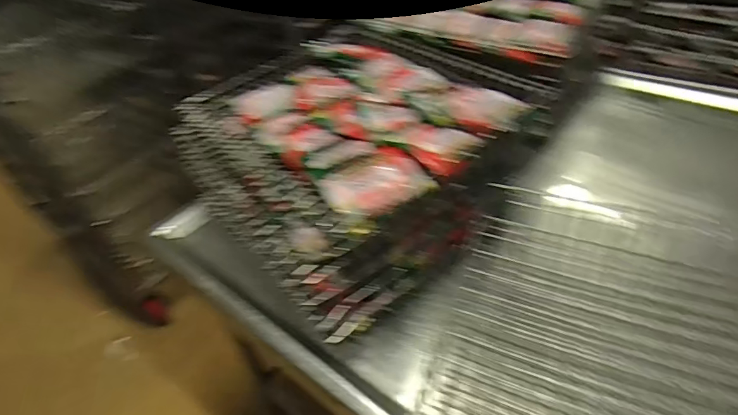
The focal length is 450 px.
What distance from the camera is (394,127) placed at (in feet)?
2.317

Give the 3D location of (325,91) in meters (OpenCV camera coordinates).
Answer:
(-0.081, -0.213, 0.825)

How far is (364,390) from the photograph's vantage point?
626 millimetres

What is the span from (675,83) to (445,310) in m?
0.986

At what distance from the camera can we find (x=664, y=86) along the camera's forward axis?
1.206 m

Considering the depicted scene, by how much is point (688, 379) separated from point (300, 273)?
1.704ft

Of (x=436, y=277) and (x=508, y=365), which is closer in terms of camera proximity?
(x=508, y=365)

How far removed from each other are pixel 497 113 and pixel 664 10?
0.907 meters

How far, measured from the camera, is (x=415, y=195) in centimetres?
59.2

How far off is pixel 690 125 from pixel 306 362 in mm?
1067

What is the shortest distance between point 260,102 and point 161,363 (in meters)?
1.345

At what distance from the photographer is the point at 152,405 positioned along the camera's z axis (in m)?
1.436

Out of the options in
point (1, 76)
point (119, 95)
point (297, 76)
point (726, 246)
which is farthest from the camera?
point (119, 95)

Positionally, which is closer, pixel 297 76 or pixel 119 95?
pixel 297 76

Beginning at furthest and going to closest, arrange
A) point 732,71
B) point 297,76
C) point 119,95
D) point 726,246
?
1. point 119,95
2. point 732,71
3. point 297,76
4. point 726,246

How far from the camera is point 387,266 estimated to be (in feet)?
2.253

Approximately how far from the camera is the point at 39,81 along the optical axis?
141.7 cm

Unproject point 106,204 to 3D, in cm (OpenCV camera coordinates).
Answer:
(-88.8, -1.0, 152.6)

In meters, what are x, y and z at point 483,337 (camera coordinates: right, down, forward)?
(0.169, 0.191, 0.662)

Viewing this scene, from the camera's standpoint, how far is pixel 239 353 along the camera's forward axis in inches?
51.95

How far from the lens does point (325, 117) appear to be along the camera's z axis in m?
0.765

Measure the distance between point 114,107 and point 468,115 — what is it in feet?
4.654

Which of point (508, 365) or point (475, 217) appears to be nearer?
point (508, 365)
